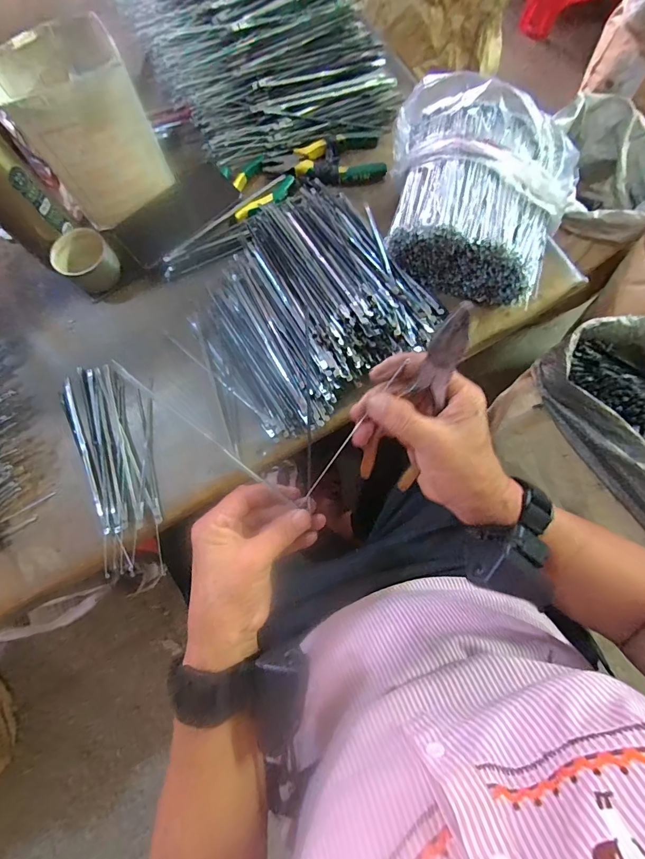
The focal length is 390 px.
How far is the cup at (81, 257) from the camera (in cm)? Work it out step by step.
Edge pixels: (57, 239), (120, 281)
Physical size parallel to the image plane ~ 9.2 cm
Size in pixels = sqrt((120 - 57)**2 + (281 - 239)**2) = 76 px
Distance from the camera = focal length * physical size / size in pixels = 390 * 9.2 / 76 = 47.2 cm
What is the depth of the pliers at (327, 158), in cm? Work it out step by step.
Edge pixels: (262, 165), (387, 166)
Physical size parallel to the image plane ~ 16.2 cm
Size in pixels = sqrt((387 - 262)**2 + (166 - 165)**2) = 125 px
Distance from the camera = focal length * physical size / size in pixels = 390 * 16.2 / 125 = 50.5 cm
